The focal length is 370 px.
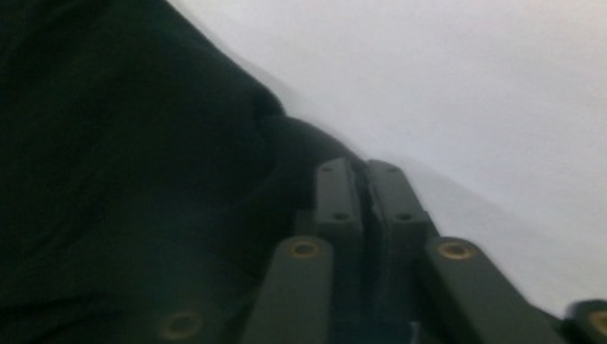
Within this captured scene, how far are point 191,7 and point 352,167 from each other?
0.12 meters

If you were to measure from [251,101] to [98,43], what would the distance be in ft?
0.27

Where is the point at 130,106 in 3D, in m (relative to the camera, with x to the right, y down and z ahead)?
(-0.062, -0.024, 0.137)

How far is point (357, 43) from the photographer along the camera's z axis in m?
0.14

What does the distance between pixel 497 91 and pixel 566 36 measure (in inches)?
1.35

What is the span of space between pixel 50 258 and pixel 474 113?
145mm

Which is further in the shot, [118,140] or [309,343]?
[118,140]

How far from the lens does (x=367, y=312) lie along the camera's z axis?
0.268 ft

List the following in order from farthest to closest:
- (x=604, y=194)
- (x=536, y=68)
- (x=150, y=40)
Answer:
(x=150, y=40)
(x=536, y=68)
(x=604, y=194)

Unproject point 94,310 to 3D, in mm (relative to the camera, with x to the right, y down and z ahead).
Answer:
(-59, 40, 108)

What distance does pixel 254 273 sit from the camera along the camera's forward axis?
4.09 inches

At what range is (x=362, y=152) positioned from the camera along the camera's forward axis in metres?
0.12

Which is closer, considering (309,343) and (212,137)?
(309,343)

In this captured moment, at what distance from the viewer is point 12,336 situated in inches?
4.32

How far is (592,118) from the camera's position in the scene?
0.11 m

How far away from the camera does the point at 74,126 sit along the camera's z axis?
5.64 inches

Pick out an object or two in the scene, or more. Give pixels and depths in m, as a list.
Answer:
- cloth [133, 137]: 0.131 m

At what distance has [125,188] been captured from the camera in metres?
0.12
